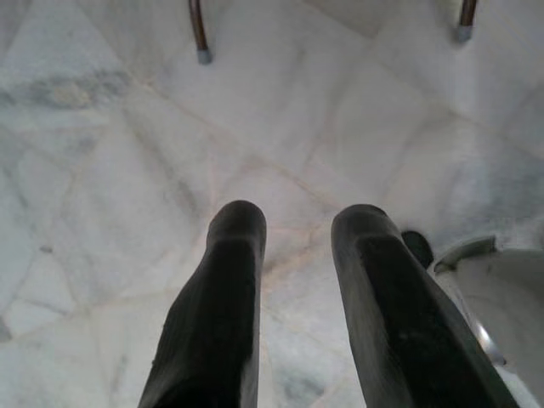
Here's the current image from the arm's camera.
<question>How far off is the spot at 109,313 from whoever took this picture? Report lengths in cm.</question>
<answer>68.7</answer>
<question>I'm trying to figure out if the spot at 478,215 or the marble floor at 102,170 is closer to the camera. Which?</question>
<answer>spot at 478,215</answer>
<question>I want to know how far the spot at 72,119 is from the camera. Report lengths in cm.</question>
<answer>69.7</answer>
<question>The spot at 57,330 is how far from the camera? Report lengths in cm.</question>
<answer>71.5</answer>
